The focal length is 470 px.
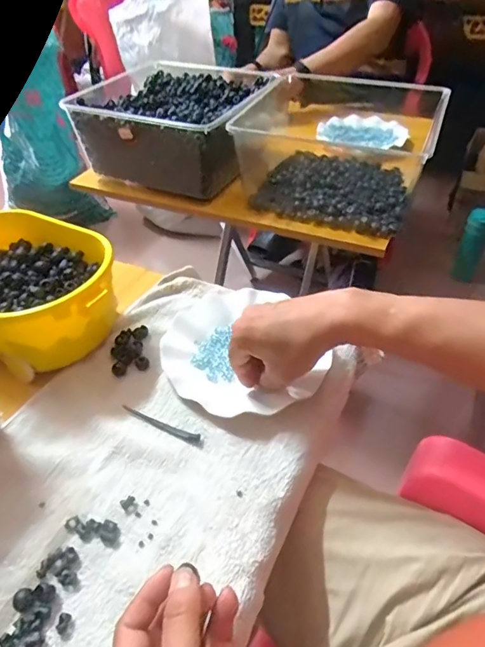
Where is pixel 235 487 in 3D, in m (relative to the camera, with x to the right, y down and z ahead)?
(-0.006, 0.145, 0.422)

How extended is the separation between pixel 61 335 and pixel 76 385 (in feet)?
0.194

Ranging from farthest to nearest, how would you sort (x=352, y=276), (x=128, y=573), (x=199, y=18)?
(x=199, y=18)
(x=352, y=276)
(x=128, y=573)

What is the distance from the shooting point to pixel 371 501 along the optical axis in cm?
46.2

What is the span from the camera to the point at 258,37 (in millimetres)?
1663

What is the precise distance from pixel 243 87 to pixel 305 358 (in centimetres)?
69.1

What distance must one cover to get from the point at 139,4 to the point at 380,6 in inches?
28.81

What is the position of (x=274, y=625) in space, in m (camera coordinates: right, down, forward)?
(0.031, 0.291, 0.458)

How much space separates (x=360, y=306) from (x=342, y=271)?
31.83 inches

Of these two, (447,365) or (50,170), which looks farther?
(50,170)

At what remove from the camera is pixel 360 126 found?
3.421 ft

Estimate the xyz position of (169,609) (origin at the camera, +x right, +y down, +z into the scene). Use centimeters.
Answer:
(-4.4, 17.1, 28.5)

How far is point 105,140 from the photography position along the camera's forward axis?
0.824 m

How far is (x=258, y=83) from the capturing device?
90.8 cm

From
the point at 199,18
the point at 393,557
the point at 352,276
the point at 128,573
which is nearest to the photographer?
the point at 128,573

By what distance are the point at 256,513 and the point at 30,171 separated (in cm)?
152.9

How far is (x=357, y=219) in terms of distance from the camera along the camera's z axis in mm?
755

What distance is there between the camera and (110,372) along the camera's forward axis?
523 millimetres

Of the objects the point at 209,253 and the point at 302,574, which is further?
the point at 209,253

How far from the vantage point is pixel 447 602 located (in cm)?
39.0

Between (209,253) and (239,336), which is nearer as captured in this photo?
(239,336)

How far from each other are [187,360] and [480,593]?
0.340 metres

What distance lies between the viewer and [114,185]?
0.898 m
